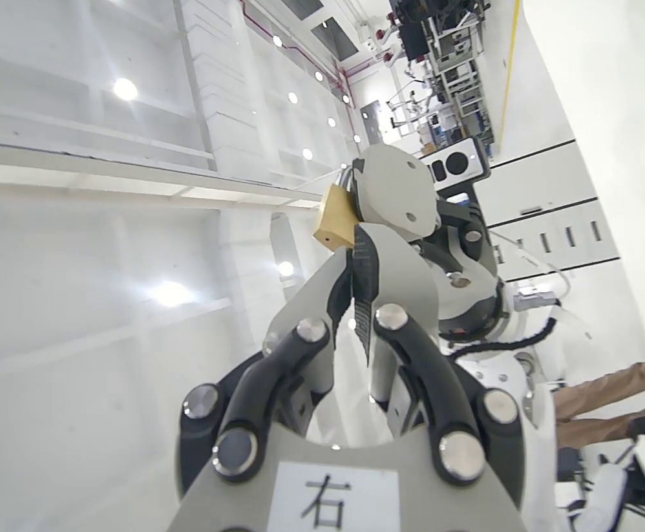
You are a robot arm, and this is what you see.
Q1. How far is the brass lock seen at column 335, row 218 from me, looking through this camera? Measure in feet. Digits only.
A1. 0.5

Q2. Say how far the brass lock seen at column 335, row 218 is from the point at column 75, row 488. Measure in feet. Digits only.
A2. 12.1

Q3. How much distance separates the camera from the point at column 46, row 511? Measure in feet. Digits only.
A3. 7.8

Q4. farther from camera: the point at column 549, row 19 or the point at column 106, row 234?
A4. point at column 106, row 234

Q5. What's the distance to the point at column 75, row 488 from the camera position? Measure in feet. Digits only.
A5. 8.5

